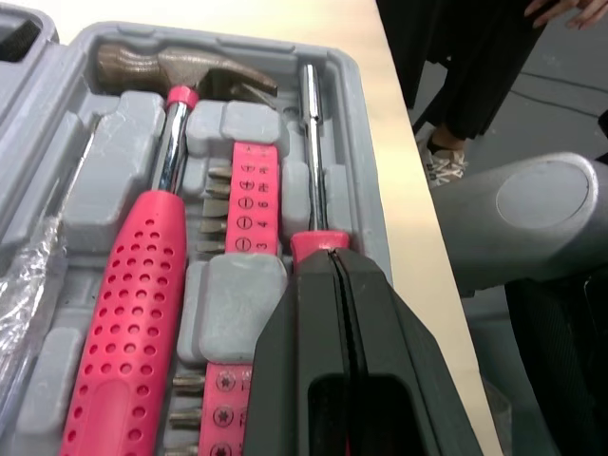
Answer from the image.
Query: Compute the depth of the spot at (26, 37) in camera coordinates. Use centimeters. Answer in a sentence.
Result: The estimated depth of the spot at (26, 37) from the camera is 15.6 cm.
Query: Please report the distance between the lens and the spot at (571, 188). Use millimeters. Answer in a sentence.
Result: The spot at (571, 188) appears at a camera distance of 237 mm.
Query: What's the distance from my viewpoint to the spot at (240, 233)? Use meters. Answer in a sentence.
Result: In this image, the depth of the spot at (240, 233) is roughly 0.119 m.
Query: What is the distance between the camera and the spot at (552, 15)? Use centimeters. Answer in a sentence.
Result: The z-distance from the camera to the spot at (552, 15) is 70.3 cm.
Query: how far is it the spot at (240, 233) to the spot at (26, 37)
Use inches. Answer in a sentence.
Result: The distance from the spot at (240, 233) to the spot at (26, 37) is 5.1 in.
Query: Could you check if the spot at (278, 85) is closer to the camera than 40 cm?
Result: Yep
